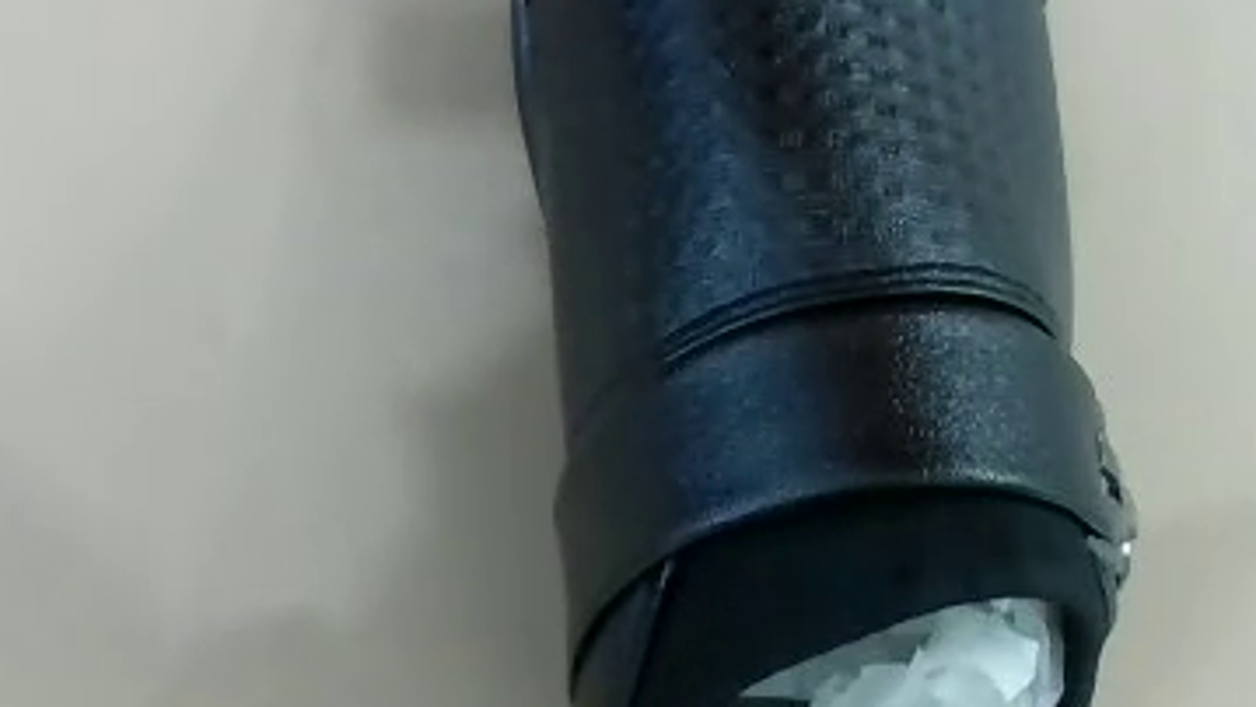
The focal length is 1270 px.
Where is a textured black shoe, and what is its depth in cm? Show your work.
Location: (781, 47)
Endpoints: (567, 453), (1097, 413)
Size in pixels = √((1097 − 567)² + (453 − 413)²) = 532 px
Physical size ≈ 6.7 cm
Distance = focal length × physical size / size in pixels = 1270 × 6.7 / 532 = 16.0 cm
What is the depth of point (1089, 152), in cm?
21.5
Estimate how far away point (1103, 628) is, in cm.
14.0
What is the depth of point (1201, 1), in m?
0.208
